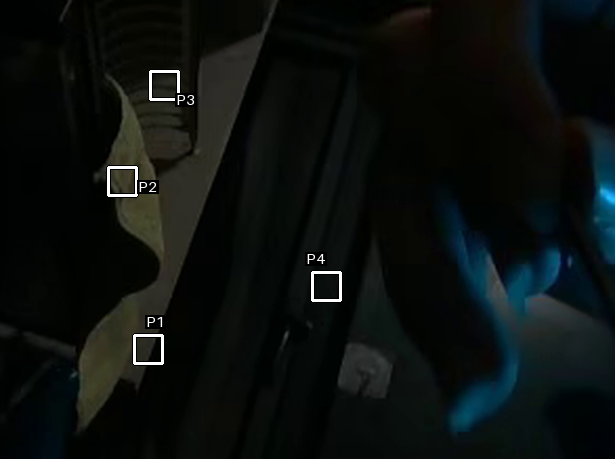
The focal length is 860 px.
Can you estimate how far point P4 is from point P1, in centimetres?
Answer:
approx. 19.3 centimeters
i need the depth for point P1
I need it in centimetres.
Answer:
approx. 72.6 centimeters
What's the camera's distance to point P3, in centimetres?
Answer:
approx. 75.3 centimeters
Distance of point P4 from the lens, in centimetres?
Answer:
approx. 83.3 centimeters
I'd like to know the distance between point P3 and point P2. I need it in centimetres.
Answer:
approx. 34.3 centimeters
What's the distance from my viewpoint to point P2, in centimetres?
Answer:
approx. 42.7 centimeters
